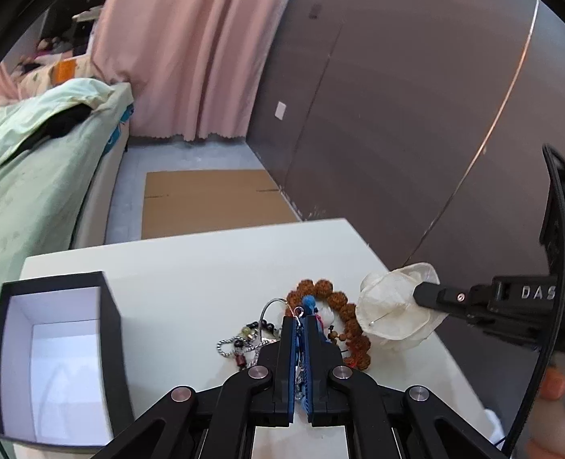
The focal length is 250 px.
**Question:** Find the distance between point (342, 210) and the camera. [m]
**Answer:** 0.880

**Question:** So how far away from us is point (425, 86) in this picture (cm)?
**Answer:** 52.5

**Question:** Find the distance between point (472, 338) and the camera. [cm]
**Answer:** 43.8

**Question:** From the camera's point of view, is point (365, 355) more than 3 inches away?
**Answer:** Yes

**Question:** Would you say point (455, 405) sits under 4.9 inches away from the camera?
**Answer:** No

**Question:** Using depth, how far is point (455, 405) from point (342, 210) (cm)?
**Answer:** 76.4

